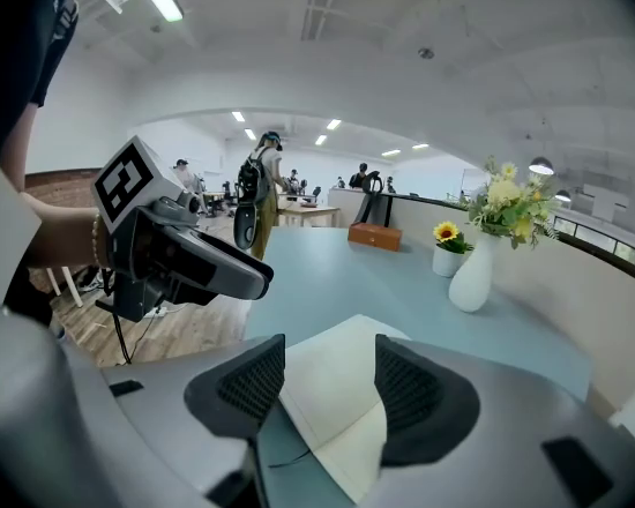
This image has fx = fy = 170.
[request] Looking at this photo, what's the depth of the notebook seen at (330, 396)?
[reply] 18 centimetres
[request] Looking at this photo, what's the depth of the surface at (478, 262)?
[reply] 31 centimetres
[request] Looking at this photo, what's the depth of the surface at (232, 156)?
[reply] 512 centimetres
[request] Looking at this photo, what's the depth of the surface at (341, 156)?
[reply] 499 centimetres
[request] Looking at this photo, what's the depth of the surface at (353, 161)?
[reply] 499 centimetres
